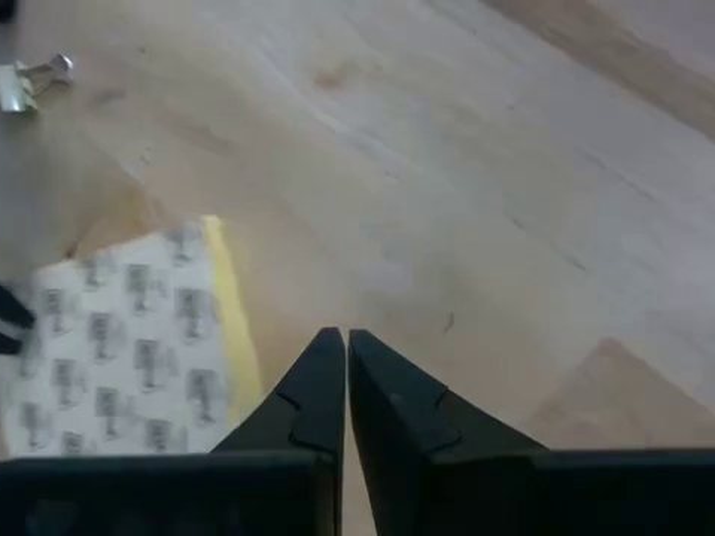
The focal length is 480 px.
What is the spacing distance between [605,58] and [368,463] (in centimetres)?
10.0

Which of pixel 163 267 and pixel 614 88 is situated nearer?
pixel 614 88

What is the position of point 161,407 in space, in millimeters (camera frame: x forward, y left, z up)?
(132, 55, -39)

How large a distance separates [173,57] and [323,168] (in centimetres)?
5.6

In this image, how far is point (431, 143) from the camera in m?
0.119

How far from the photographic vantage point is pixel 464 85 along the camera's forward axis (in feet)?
0.387

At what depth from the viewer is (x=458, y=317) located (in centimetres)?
11.8

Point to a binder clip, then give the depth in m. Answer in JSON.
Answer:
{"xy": [29, 82], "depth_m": 0.142}

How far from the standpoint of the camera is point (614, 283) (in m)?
0.112

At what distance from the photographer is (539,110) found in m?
0.115

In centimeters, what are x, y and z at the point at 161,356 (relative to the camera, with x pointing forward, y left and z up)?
(13.3, 5.5, -2.5)

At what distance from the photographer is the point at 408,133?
0.120 m

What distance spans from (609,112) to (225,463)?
11.2 cm

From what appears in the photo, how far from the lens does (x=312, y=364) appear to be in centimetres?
8.5

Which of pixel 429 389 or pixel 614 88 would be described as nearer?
pixel 429 389

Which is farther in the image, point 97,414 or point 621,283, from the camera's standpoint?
point 97,414

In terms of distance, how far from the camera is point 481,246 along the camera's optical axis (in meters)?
0.117

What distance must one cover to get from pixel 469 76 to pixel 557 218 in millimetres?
39
